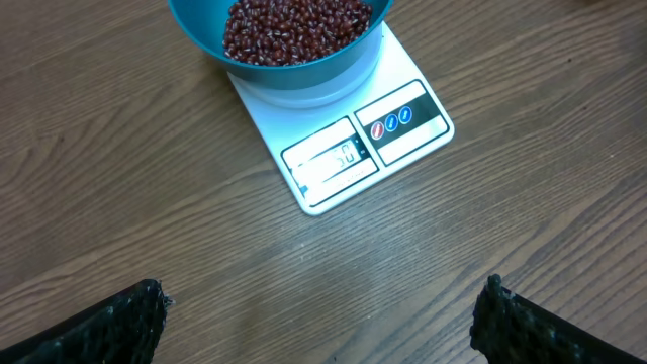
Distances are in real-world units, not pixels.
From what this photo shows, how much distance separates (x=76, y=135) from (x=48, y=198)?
0.209ft

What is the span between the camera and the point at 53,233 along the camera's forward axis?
29.3cm

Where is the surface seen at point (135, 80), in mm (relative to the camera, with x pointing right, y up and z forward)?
(-190, 104, 329)

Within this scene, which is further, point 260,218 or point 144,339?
point 260,218

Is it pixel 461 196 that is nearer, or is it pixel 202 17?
pixel 202 17

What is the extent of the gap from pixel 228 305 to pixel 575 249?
0.29 meters

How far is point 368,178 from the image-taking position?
0.915ft

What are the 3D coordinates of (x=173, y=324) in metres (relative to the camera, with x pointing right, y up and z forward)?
(-0.125, -0.117, 0.271)

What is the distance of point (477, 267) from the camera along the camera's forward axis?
0.27 meters

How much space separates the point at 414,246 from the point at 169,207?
21.9cm

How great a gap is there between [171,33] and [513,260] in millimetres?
393

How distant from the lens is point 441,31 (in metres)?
0.33

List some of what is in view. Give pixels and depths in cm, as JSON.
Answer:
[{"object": "scale", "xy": [405, 127], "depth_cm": 28.6}, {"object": "beans", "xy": [293, 24], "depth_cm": 27.2}, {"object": "bowl", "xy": [293, 74], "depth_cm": 22.2}]

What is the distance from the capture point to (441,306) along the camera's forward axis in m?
0.27

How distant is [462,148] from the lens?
298 millimetres

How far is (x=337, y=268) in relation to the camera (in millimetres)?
277

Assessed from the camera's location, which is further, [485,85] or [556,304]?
[485,85]

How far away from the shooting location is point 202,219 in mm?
291
